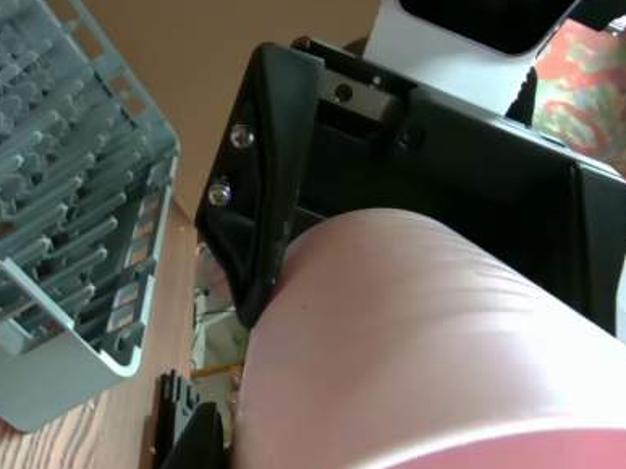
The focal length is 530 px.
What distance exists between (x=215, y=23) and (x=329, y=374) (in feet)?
2.469

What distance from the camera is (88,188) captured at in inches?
22.91

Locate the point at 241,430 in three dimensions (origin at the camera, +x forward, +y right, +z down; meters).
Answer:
(0.074, -0.010, 0.028)

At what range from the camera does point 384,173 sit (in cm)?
17.9

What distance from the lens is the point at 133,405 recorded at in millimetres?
526

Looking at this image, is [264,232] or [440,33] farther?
[440,33]

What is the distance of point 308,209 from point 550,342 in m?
0.122

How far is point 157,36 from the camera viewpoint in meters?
0.724

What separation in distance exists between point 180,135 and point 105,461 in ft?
1.628

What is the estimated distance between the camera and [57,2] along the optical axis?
2.121ft

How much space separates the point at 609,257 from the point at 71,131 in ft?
2.021

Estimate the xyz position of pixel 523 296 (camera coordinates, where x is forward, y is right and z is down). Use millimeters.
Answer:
(83, 31, 9)

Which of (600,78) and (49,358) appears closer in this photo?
(49,358)

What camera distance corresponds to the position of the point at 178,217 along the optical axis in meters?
0.878

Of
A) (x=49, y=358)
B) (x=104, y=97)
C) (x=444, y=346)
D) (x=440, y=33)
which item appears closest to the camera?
(x=444, y=346)

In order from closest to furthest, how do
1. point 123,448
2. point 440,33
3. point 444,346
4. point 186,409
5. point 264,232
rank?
point 444,346
point 264,232
point 440,33
point 123,448
point 186,409

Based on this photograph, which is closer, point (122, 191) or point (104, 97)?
point (122, 191)

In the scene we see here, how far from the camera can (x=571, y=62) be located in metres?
2.545

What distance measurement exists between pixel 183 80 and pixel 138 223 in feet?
0.973

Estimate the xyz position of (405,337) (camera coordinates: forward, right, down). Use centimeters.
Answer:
(6.9, 1.1, 1.3)

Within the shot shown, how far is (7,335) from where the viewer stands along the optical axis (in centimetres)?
33.0

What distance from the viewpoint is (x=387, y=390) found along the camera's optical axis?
0.196ft

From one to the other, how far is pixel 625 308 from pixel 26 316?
40.1 centimetres
